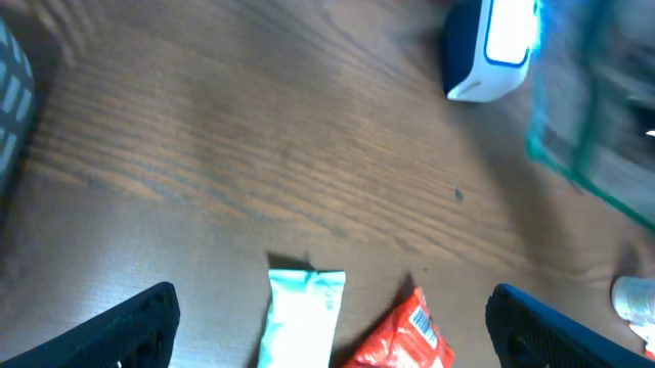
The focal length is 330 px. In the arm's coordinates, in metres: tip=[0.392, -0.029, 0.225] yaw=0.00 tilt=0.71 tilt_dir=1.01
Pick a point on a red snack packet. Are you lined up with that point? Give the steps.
Red snack packet: at (409, 337)
Spot straight below the gripper: (223, 250)
Gap right in the image ≈ 0.186 m
Gap up in the image ≈ -0.091 m
Image right, in the arm's axes = (cos(yaw), sin(yaw)) = (cos(0.00), sin(0.00)) = (1.000, 0.000)
Image up, in the arm's axes = (-sin(yaw), cos(yaw)) = (0.000, 1.000)
Move = gap right · image right + gap up · image up = 0.186 · (1.000, 0.000) + (-0.091) · (0.000, 1.000) = (0.186, -0.091) m
New position = tip + move = (0.392, -0.029) + (0.186, -0.091) = (0.578, -0.120) m
Distance to move = √(0.186² + (-0.091)²) = 0.207 m
Lined up (within 0.02 m)? 0.207 ≥ 0.02, so no
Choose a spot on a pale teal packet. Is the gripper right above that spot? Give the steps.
Pale teal packet: at (306, 317)
Spot straight below the gripper: (223, 250)
Gap right in the image ≈ 0.071 m
Gap up in the image ≈ -0.059 m
Image right, in the arm's axes = (cos(yaw), sin(yaw)) = (cos(0.00), sin(0.00)) = (1.000, 0.000)
Image up, in the arm's axes = (-sin(yaw), cos(yaw)) = (0.000, 1.000)
Move = gap right · image right + gap up · image up = 0.071 · (1.000, 0.000) + (-0.059) · (0.000, 1.000) = (0.071, -0.059) m
New position = tip + move = (0.392, -0.029) + (0.071, -0.059) = (0.463, -0.088) m
Distance to move = √(0.071² + (-0.059)²) = 0.092 m
Lined up (within 0.02 m)? 0.092 ≥ 0.02, so no
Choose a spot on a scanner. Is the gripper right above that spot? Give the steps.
Scanner: at (491, 46)
Spot straight below the gripper: (223, 250)
Gap right in the image ≈ 0.267 m
Gap up in the image ≈ 0.224 m
Image right, in the arm's axes = (cos(yaw), sin(yaw)) = (cos(0.00), sin(0.00)) = (1.000, 0.000)
Image up, in the arm's axes = (-sin(yaw), cos(yaw)) = (0.000, 1.000)
Move = gap right · image right + gap up · image up = 0.267 · (1.000, 0.000) + 0.224 · (0.000, 1.000) = (0.267, 0.224) m
New position = tip + move = (0.392, -0.029) + (0.267, 0.224) = (0.659, 0.195) m
Distance to move = √(0.267² + 0.224²) = 0.349 m
Lined up (within 0.02 m)? 0.349 ≥ 0.02, so no
